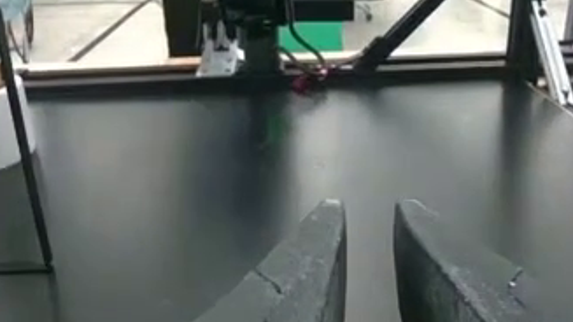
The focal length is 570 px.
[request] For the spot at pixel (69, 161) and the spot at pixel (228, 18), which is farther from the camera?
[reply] The spot at pixel (228, 18)
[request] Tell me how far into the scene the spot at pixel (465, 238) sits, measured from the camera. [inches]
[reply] Around 3.4 inches
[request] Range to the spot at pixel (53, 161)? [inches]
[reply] Around 22.1 inches
